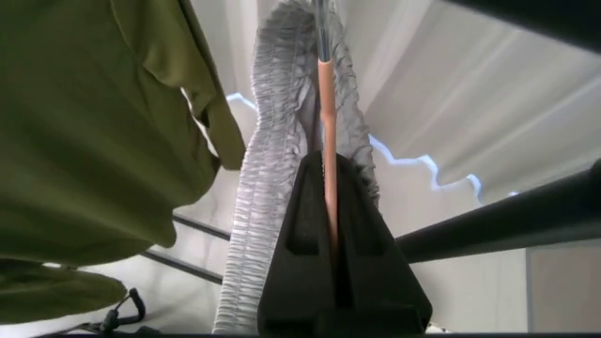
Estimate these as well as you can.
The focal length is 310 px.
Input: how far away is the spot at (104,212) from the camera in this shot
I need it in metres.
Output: About 0.437 m
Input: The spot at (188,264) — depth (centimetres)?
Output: About 103.1 cm
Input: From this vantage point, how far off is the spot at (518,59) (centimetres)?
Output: About 67.8 cm
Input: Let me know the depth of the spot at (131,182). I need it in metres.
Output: About 0.478 m
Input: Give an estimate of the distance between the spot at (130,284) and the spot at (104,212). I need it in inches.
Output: About 27.8 in
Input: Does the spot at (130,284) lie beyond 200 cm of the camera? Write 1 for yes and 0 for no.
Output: 0
